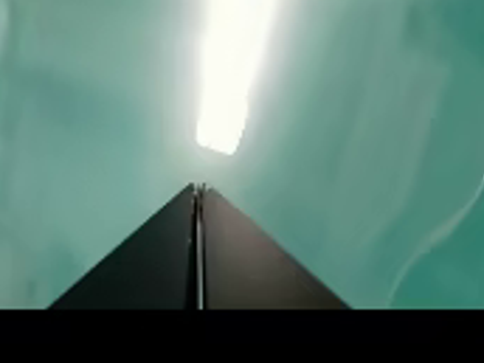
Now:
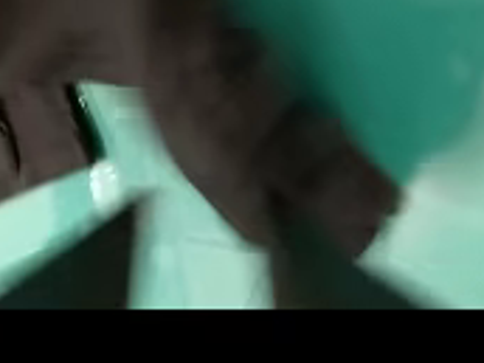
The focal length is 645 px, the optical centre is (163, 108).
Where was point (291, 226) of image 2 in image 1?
on the gripper
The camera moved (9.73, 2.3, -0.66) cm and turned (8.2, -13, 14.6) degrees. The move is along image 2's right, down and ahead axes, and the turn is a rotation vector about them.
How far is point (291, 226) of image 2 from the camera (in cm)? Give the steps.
Match in image 1: it moves with the camera, so can't triangulate
Estimated depth ≈ 13.9 cm
